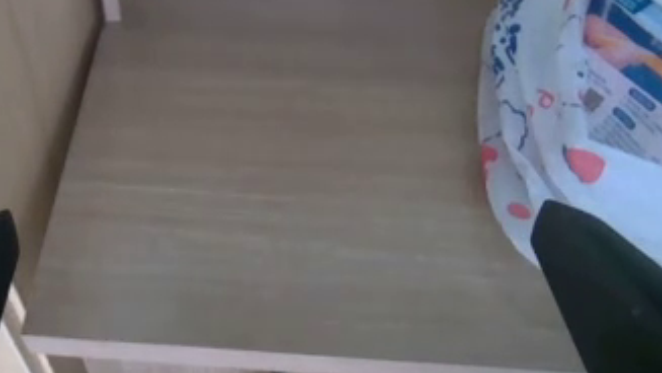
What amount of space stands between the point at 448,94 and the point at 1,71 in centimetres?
37.6

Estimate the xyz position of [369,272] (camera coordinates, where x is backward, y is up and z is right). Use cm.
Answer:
(-48.5, -6.2, 2.6)

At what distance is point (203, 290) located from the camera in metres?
0.452

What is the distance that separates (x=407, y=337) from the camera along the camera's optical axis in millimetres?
457

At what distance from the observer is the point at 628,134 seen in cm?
47.1

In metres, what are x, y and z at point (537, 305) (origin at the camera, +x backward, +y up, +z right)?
(-0.493, -0.084, 0.142)

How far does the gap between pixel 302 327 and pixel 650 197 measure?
231mm

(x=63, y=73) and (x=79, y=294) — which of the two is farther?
(x=63, y=73)

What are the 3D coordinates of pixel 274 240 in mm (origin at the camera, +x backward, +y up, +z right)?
(-490, -40, -42)

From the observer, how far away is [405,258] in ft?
1.638

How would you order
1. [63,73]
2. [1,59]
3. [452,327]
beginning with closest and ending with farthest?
[1,59]
[452,327]
[63,73]

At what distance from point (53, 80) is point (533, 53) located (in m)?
0.366

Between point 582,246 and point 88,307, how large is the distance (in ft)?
1.228

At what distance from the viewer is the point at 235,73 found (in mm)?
599

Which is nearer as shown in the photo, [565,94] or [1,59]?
[1,59]

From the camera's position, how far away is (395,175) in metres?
0.550

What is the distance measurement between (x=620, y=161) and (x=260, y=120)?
264mm

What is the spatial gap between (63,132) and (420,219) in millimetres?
300

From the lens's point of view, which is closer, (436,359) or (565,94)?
(436,359)

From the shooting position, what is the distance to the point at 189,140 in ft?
1.771

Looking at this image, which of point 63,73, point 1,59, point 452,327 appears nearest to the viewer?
point 1,59

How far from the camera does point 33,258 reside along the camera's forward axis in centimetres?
48.6

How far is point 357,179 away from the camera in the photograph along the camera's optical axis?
21.34 inches
